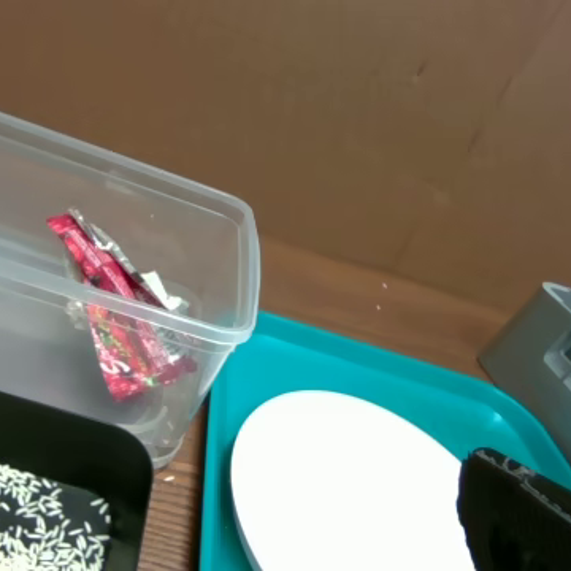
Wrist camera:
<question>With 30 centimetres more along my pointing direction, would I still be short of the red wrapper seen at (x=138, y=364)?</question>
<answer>no</answer>
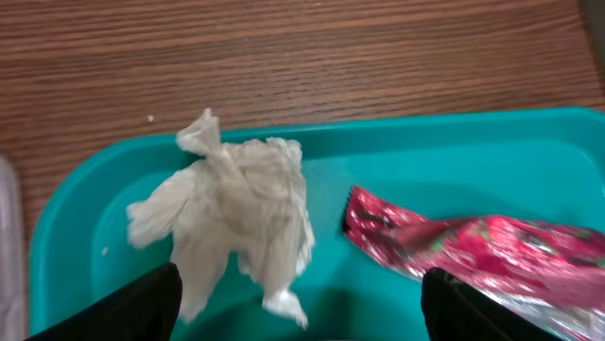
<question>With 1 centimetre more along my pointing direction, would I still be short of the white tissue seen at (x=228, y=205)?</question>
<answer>yes</answer>
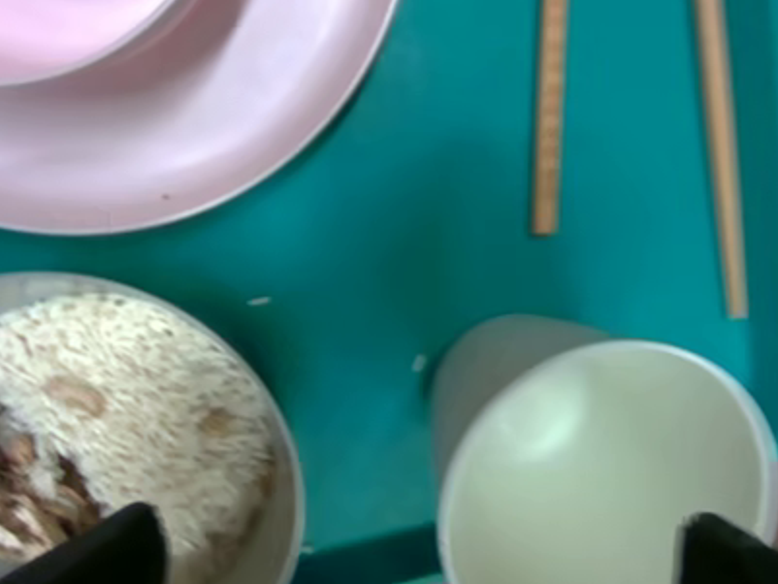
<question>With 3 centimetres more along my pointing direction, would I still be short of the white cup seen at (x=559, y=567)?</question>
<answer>yes</answer>
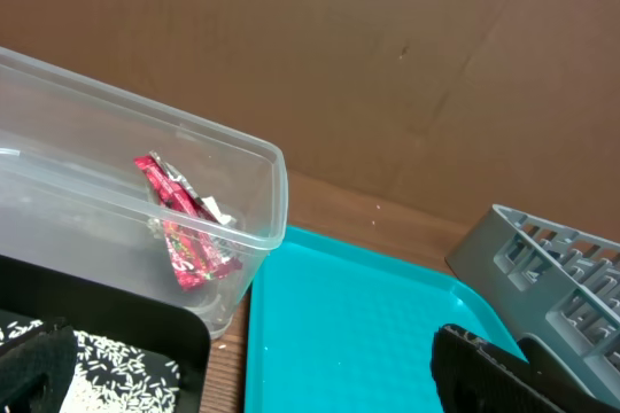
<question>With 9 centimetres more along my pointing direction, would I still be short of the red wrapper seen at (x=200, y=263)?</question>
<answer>yes</answer>
